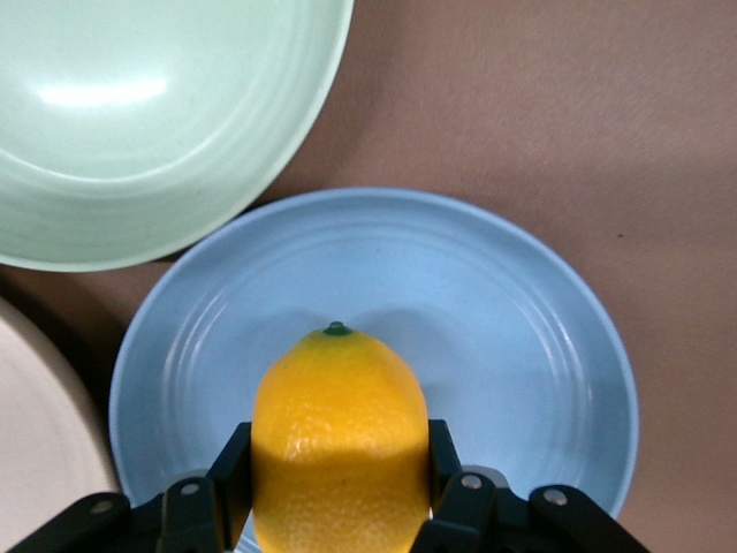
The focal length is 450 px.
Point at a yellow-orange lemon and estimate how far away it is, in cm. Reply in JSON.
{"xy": [340, 438], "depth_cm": 12.1}
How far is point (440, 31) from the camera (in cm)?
15.5
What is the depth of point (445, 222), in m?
0.157
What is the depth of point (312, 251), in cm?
16.2
